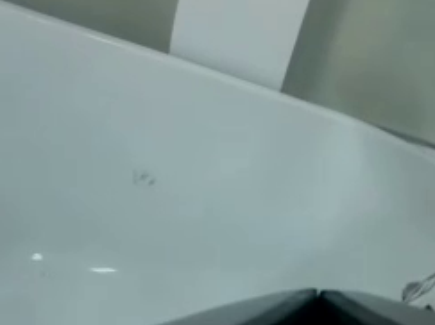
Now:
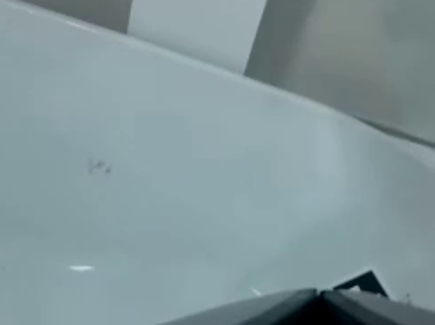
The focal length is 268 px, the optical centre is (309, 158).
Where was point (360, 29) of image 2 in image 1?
[385, 42]
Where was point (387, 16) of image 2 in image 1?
[411, 29]
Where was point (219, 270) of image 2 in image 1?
[252, 276]
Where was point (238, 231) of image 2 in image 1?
[273, 238]
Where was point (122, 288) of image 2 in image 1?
[160, 294]
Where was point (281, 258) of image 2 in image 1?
[313, 264]
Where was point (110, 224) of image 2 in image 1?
[149, 232]
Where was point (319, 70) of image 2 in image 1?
[346, 82]
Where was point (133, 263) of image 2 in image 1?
[170, 270]
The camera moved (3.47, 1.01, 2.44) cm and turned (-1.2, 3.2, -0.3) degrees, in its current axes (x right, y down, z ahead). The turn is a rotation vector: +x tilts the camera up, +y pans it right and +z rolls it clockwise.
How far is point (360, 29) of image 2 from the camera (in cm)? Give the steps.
In image 1: (385, 42)
Lens distortion: too large to triangulate
Estimated depth ≈ 63.9 cm
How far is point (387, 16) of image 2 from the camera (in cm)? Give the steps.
In image 1: (411, 29)
Lens distortion: too large to triangulate
Estimated depth ≈ 63.7 cm
